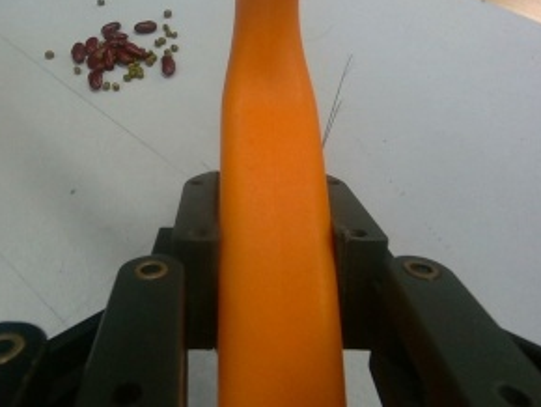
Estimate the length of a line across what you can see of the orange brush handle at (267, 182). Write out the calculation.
Real size ≈ 2.3 cm
Edges: (221, 182), (325, 182)
Apparent size = 325 - 221 = 104 px
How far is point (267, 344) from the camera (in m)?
0.071
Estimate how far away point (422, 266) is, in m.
0.073
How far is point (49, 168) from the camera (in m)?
0.219
